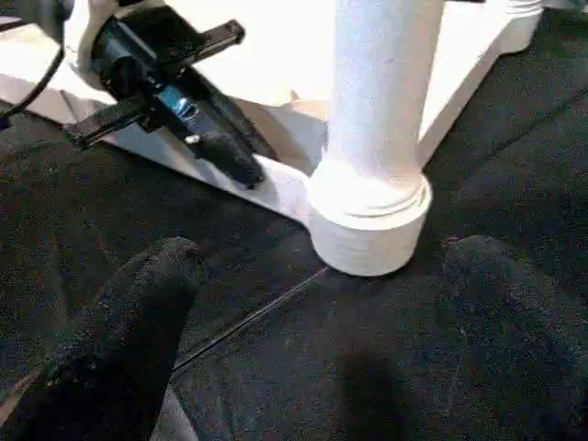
<question>Less than 10 cm from the camera: is that where the corner lobe at (367, 230) is?</question>
<answer>no</answer>
<question>I want to know how far the spot at (343, 210) is from the camera. Roughly is fine.</question>
<answer>about 20 cm</answer>
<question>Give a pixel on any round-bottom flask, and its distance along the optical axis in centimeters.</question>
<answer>I can't find the round-bottom flask in this picture.</answer>
